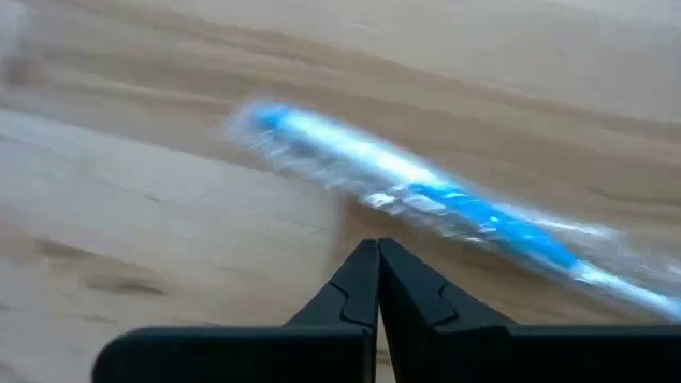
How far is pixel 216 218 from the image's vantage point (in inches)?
5.24

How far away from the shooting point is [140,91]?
0.466 feet

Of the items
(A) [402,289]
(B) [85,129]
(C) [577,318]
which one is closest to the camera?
(A) [402,289]

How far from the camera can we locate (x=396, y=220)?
0.127 metres

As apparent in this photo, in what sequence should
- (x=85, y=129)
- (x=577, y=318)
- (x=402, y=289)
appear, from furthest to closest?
(x=85, y=129) → (x=577, y=318) → (x=402, y=289)

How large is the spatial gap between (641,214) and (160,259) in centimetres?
17.7

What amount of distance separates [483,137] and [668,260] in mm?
76

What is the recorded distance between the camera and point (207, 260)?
0.430ft

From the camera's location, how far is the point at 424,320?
0.060 m

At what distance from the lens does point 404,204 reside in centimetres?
12.6

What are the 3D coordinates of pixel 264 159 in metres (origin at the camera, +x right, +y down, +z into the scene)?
(-0.029, -0.012, 0.134)

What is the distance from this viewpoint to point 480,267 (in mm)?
123

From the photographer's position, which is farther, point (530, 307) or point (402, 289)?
point (530, 307)

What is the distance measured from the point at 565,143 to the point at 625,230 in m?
0.037

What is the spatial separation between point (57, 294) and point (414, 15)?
0.573ft

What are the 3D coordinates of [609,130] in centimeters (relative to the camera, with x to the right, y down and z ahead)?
(10.0, -2.2, 12.6)

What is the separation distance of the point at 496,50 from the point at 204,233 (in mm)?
132

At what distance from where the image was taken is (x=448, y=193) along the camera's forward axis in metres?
0.122

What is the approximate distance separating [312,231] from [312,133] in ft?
0.120

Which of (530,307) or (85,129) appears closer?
(530,307)

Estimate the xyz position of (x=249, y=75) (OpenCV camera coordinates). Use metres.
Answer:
(-0.036, -0.046, 0.139)

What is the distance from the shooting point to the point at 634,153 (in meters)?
0.124

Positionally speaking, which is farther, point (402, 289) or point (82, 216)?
point (82, 216)
